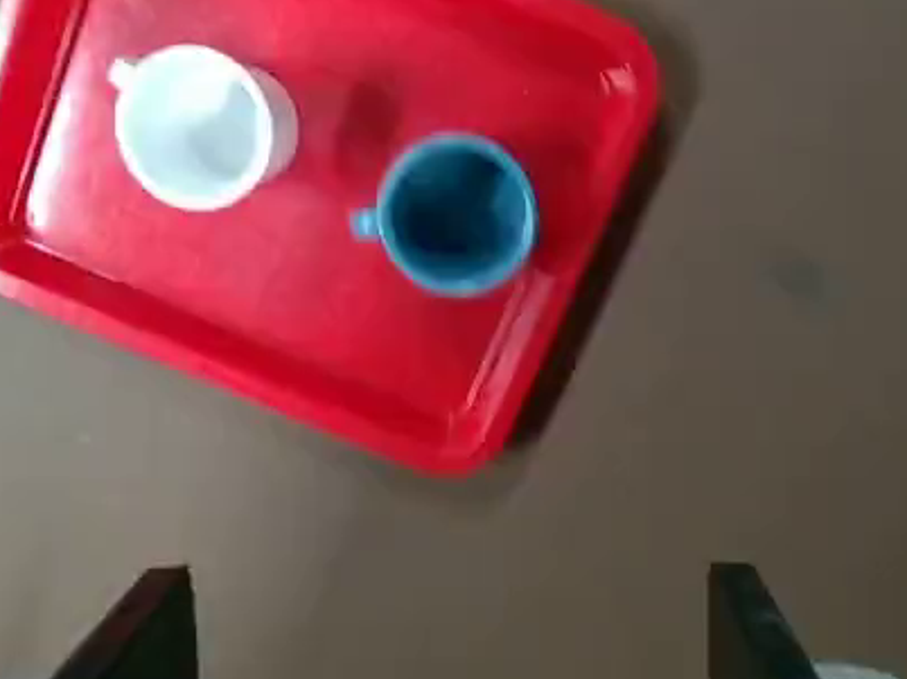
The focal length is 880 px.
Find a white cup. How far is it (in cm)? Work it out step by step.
Position in the image: (204, 125)
Edge pixels: (197, 45), (215, 209)
Size in the image = sqrt((215 - 197)^2 + (209 - 45)^2) = 165 px
Physical size: about 7.8 cm
Distance = focal length * physical size / size in the image = 880 * 7.8 / 165 = 41.6 cm
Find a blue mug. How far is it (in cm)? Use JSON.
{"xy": [454, 215], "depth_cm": 48.2}
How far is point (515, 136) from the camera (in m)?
0.477
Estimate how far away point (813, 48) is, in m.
0.464
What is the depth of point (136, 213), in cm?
49.4
